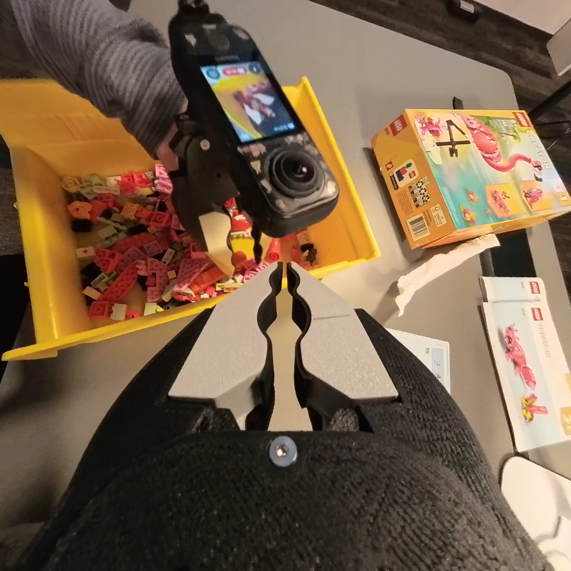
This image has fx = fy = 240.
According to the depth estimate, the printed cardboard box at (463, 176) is 13in from the camera.
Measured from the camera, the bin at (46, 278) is 8in away.
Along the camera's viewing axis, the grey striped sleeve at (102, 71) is 6in out.
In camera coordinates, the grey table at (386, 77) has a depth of 18in.
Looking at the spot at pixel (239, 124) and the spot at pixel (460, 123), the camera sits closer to the spot at pixel (239, 124).
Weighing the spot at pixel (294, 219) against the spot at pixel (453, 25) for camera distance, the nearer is the spot at pixel (294, 219).
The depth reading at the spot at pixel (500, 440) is 12in.
